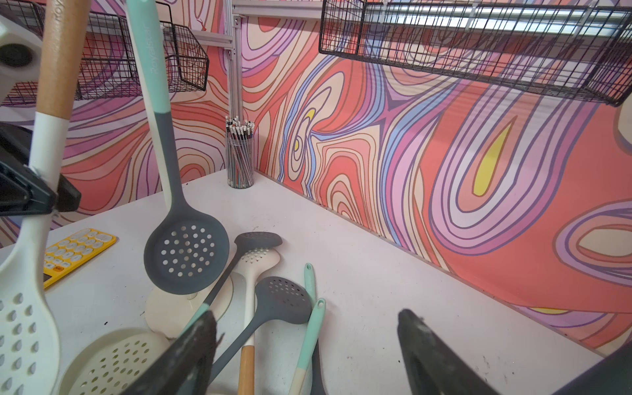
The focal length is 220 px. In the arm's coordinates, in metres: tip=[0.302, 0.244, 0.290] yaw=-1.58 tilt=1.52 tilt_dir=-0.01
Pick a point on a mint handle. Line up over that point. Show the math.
Mint handle: at (150, 59)
Where the gripper would land: below the image
Error right in the image ≈ -0.141 m
Error up in the image ≈ 0.150 m
Image right, in the arm's axes = (cos(yaw), sin(yaw)) = (cos(-1.58), sin(-1.58)) = (-0.009, -1.000)
Image up, in the arm's axes = (-sin(yaw), cos(yaw)) = (1.000, -0.009)
Move = error right · image right + error up · image up = -0.141 · (-0.009, -1.000) + 0.150 · (1.000, -0.009) = (0.151, 0.140) m
Goal = tip + move = (0.302, 0.244) + (0.151, 0.140) = (0.453, 0.384) m
Distance to move = √(0.151² + 0.140²) = 0.206 m
Lined up already (within 0.02 m)? 0.206 ≥ 0.02, so no
